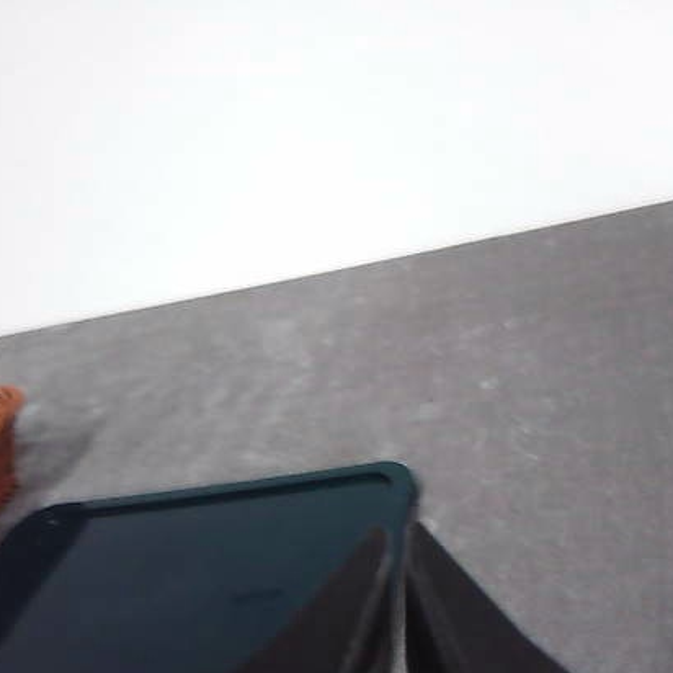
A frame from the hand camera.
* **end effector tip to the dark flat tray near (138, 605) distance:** 31 cm
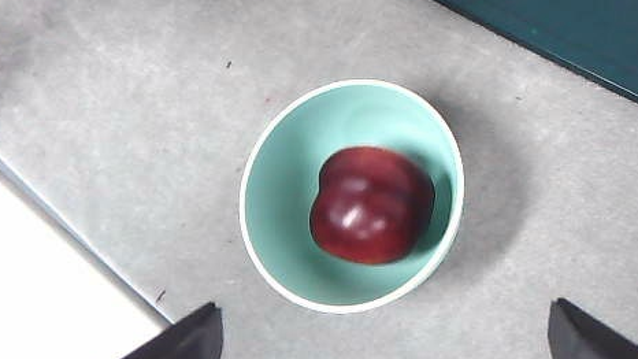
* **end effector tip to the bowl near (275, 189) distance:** 24 cm
